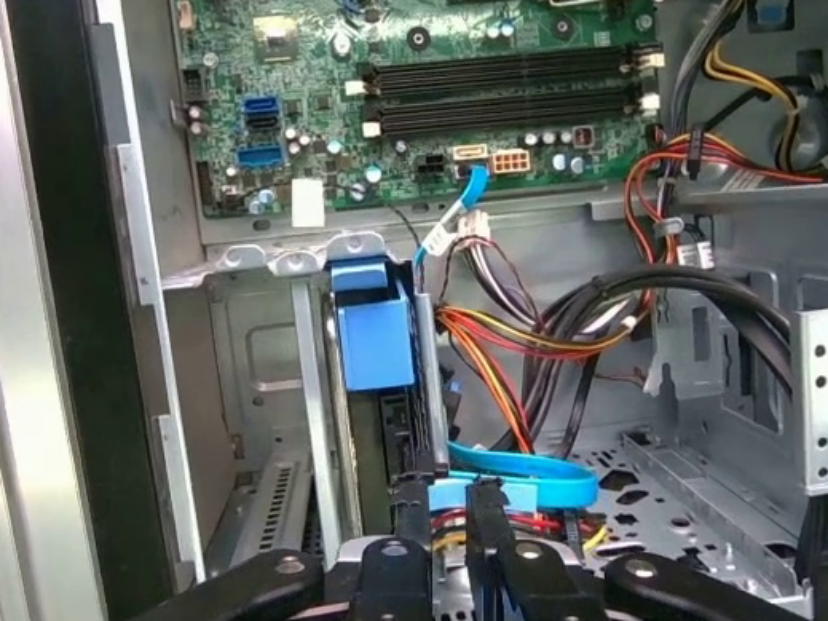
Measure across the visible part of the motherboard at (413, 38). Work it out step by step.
Actual size ≈ 25.2 cm
Endpoints: (180, 53), (653, 24)
Size in the image = sqrt((653 - 180)^2 + (53 - 24)^2) = 474 px
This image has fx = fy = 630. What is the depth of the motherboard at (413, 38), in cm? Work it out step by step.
Depth = focal length * actual size / size in the image = 630 * 25.2 / 474 = 33.5 cm
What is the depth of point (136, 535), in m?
0.18
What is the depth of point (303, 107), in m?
0.33
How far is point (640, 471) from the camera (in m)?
0.34
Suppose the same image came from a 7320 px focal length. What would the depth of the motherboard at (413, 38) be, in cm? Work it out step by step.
Depth = focal length * actual size / size in the image = 7320 * 25.2 / 474 = 389.2 cm
